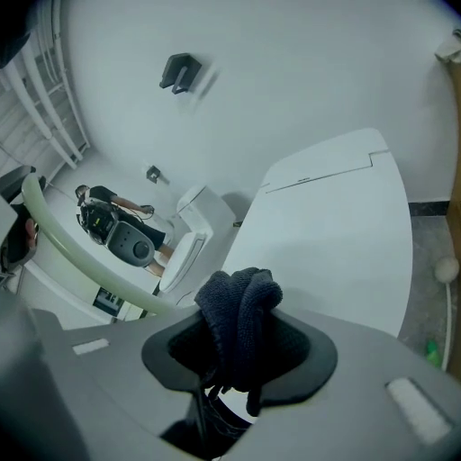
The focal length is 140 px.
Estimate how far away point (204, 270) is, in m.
0.846
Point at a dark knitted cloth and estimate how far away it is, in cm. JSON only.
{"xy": [235, 302], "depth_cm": 8.3}
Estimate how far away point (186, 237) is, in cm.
96.4
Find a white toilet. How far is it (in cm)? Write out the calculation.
Position in the image: (209, 218)
Endpoints: (188, 293), (211, 190)
Span in pixels = √((211 - 188)² + (293 - 190)²) = 106 px
Actual span ≈ 67.3 cm
Depth = focal length · actual span / span in pixels = 140 · 67.3 / 106 = 88.9 cm
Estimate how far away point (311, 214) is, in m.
0.252
